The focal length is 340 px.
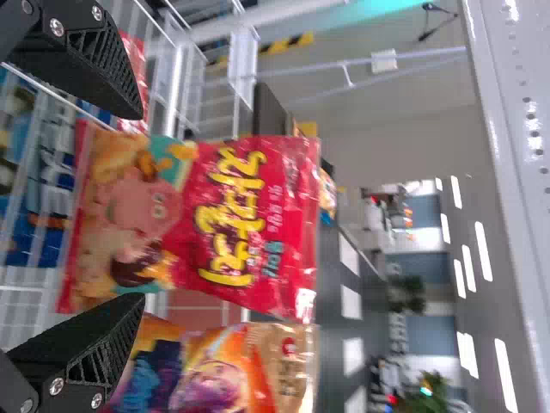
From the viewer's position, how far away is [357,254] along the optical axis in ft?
24.969

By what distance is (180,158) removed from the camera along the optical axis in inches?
11.41

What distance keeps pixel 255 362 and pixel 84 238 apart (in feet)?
0.556

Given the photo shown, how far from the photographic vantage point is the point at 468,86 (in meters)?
1.482

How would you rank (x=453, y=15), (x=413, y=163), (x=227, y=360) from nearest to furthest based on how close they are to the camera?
(x=227, y=360), (x=453, y=15), (x=413, y=163)

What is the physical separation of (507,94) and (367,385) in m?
7.766

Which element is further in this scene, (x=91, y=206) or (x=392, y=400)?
(x=392, y=400)

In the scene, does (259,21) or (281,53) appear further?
(281,53)

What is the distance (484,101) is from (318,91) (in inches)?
62.12

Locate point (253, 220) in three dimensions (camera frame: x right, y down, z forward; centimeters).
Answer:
(-2.2, 1.4, 28.7)

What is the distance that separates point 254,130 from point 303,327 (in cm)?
100.2

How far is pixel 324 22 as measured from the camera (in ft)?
6.378

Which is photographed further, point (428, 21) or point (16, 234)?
point (428, 21)

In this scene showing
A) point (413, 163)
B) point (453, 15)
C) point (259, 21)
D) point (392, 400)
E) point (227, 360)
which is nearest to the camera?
point (227, 360)

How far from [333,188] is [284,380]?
1403 millimetres

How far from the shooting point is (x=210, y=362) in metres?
0.246

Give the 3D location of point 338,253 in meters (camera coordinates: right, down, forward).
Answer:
(1.030, 0.852, 5.901)

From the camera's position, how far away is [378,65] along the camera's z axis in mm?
1652

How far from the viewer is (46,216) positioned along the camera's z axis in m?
0.328

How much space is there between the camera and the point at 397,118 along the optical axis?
160.3cm

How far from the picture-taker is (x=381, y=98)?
1638mm

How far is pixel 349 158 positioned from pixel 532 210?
1.738 metres

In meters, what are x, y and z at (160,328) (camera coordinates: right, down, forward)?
(-0.094, 0.098, 0.266)
